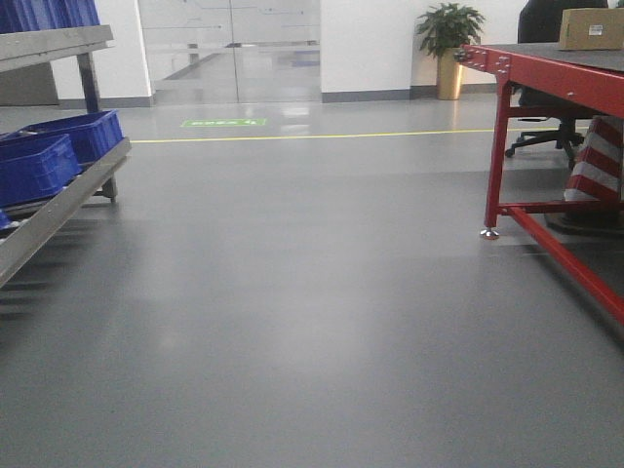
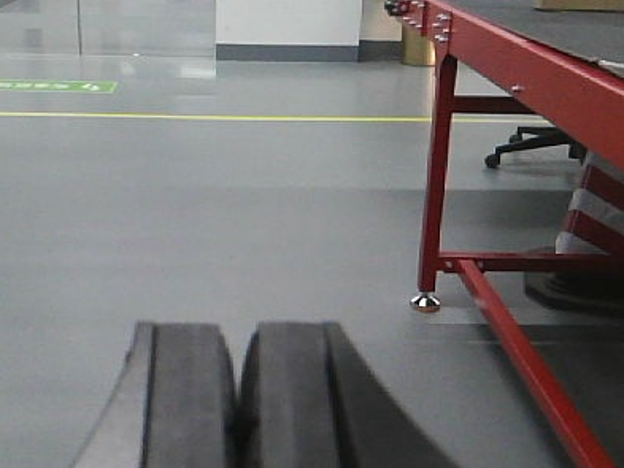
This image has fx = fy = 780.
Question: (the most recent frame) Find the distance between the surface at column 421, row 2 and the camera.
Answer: roughly 210 centimetres

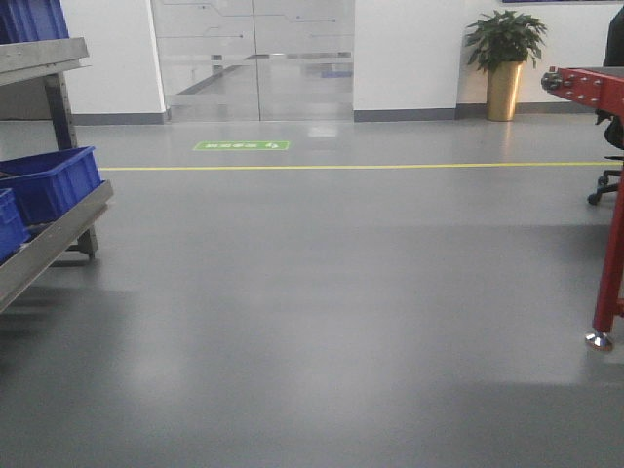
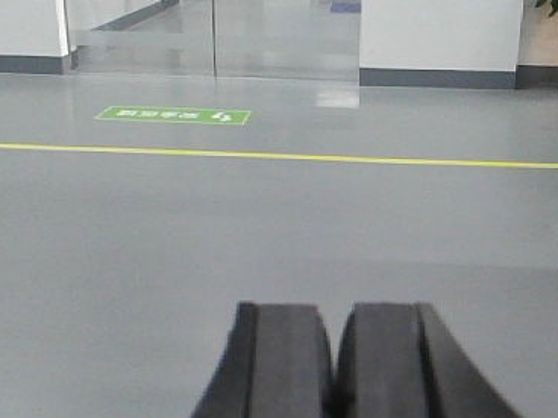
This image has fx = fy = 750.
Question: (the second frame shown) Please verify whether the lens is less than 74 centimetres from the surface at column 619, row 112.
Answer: no

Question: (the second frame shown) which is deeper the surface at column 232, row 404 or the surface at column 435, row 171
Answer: the surface at column 435, row 171

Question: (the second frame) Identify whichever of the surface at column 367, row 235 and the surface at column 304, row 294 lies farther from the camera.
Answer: the surface at column 367, row 235

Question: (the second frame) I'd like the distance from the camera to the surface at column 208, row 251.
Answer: roughly 232 centimetres

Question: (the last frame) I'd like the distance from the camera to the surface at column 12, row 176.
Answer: roughly 294 centimetres

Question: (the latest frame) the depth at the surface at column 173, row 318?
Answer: roughly 194 centimetres

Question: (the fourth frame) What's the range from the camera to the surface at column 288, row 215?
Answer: roughly 255 centimetres

